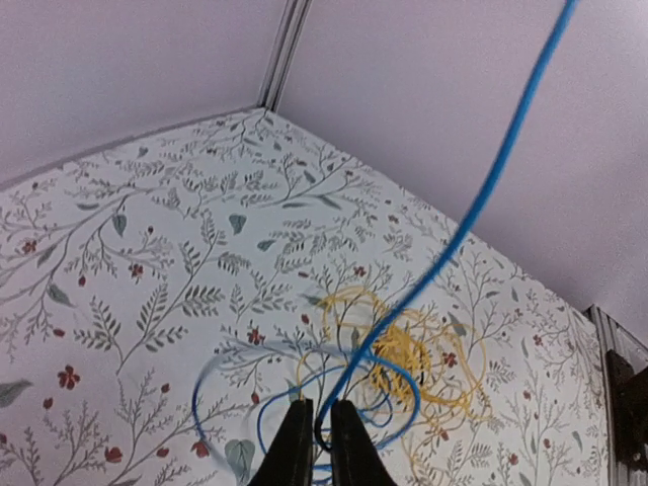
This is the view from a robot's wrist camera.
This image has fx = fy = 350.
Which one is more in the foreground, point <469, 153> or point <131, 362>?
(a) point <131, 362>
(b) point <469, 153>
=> (a)
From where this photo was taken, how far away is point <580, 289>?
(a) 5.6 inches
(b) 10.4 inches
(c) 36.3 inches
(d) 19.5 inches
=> (d)
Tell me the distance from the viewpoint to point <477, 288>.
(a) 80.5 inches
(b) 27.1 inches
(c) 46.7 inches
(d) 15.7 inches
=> (d)
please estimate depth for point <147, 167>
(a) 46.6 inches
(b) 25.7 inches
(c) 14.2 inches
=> (c)
